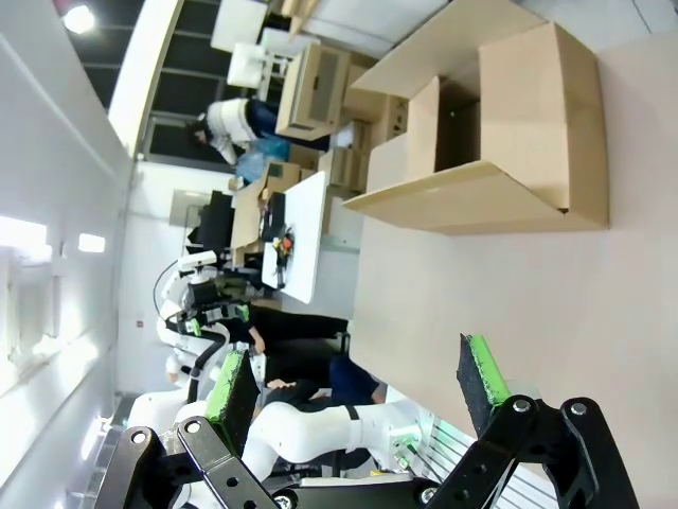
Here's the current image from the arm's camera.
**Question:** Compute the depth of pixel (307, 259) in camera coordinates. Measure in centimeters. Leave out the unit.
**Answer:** 176.8

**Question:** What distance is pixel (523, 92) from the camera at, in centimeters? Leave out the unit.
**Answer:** 39.6

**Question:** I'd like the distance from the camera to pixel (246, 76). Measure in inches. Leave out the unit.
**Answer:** 150.1

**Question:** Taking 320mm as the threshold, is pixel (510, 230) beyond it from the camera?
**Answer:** Yes

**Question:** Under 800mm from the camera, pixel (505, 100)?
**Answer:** Yes

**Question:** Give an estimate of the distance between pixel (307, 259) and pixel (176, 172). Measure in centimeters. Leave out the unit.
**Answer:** 450.8

